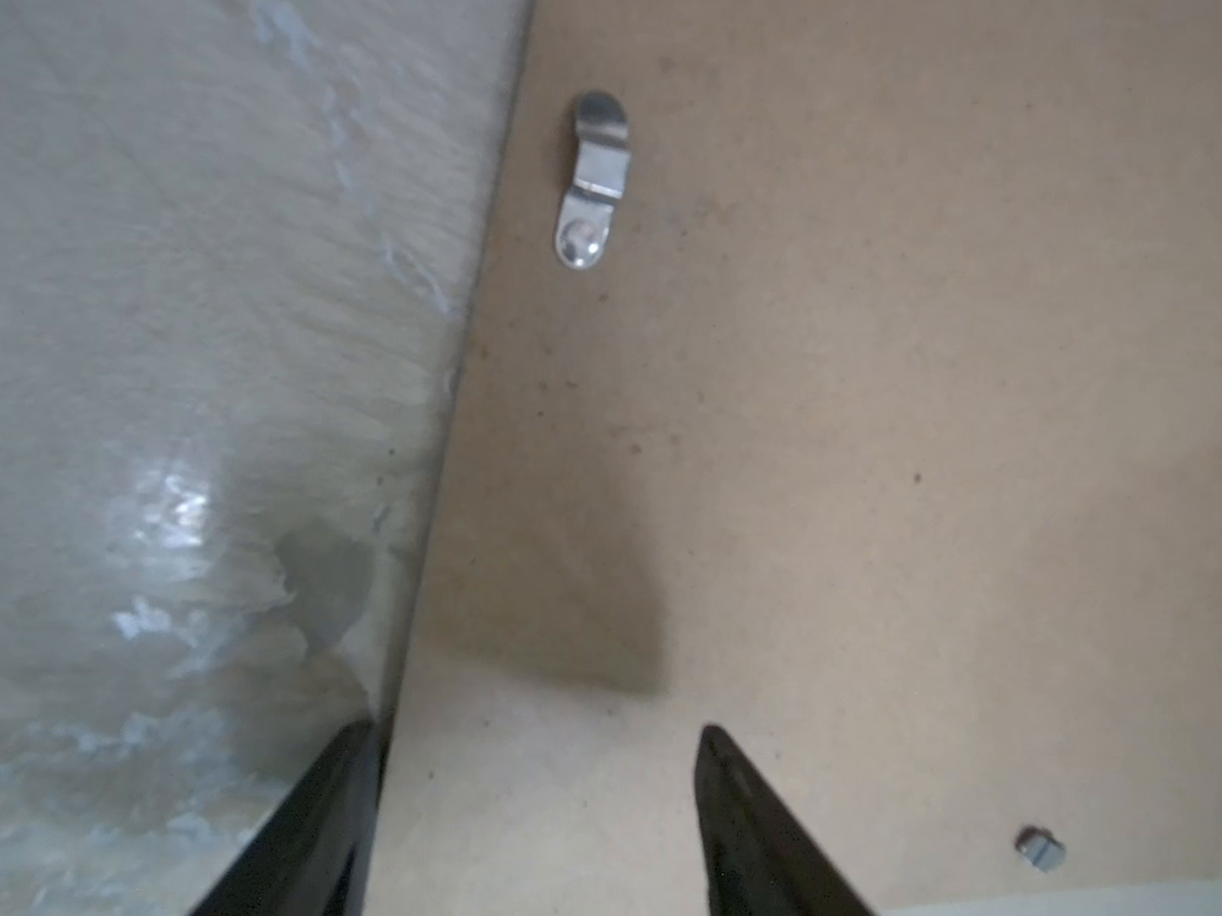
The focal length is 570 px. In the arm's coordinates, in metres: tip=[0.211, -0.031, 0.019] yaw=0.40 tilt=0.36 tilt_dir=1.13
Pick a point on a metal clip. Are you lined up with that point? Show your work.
Metal clip: at (595, 190)
Going straight down, the gripper lands at: (518, 731)
Error right in the picture ≈ 0.011 m
Error up in the picture ≈ 0.084 m
Picture right, in the arm's axes = (cos(yaw), sin(yaw)) = (cos(0.40), sin(0.40)) = (0.921, 0.389)
Picture up, in the arm's axes = (-sin(yaw), cos(yaw)) = (-0.389, 0.921)
Move = error right · picture right + error up · picture up = 0.011 · (0.921, 0.389) + 0.084 · (-0.389, 0.921) = (-0.023, 0.082) m
Target = tip + move = (0.211, -0.031) + (-0.023, 0.082) = (0.188, 0.051) m
Length of the move = √((-0.023)² + 0.082²) = 0.085 m
Lined up (within 0.02 m)? 0.085 ≥ 0.02, so no
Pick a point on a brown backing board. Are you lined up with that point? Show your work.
Brown backing board: at (911, 479)
Going straight down, the gripper lands at: (518, 731)
Error right in the picture ≈ 0.075 m
Error up in the picture ≈ 0.039 m
Picture right, in the arm's axes = (cos(yaw), sin(yaw)) = (cos(0.40), sin(0.40)) = (0.921, 0.389)
Picture up, in the arm's axes = (-sin(yaw), cos(yaw)) = (-0.389, 0.921)
Move = error right · picture right + error up · picture up = 0.075 · (0.921, 0.389) + 0.039 · (-0.389, 0.921) = (0.054, 0.065) m
Target = tip + move = (0.211, -0.031) + (0.054, 0.065) = (0.265, 0.034) m
Length of the move = √(0.054² + 0.065²) = 0.085 m
Lined up (within 0.02 m)? 0.085 ≥ 0.02, so no
